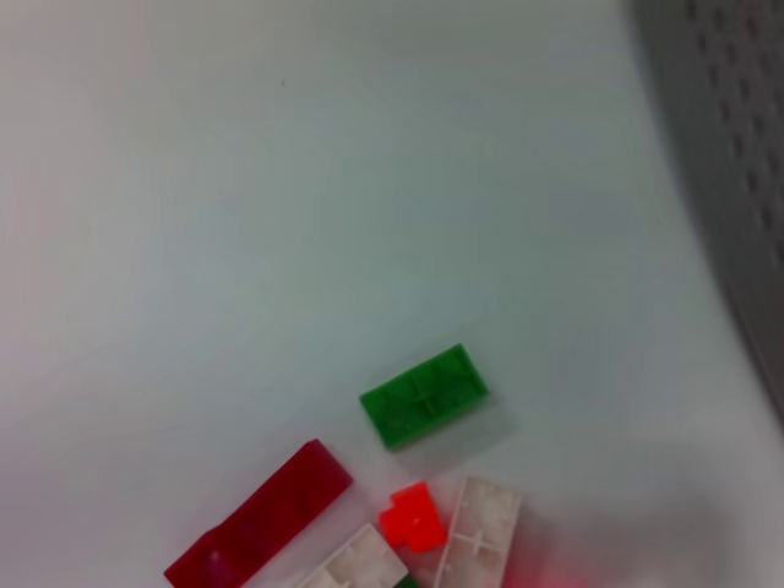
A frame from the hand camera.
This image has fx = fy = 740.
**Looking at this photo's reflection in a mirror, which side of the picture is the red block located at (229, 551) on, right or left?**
right

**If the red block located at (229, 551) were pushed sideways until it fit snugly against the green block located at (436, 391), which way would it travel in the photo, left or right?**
right

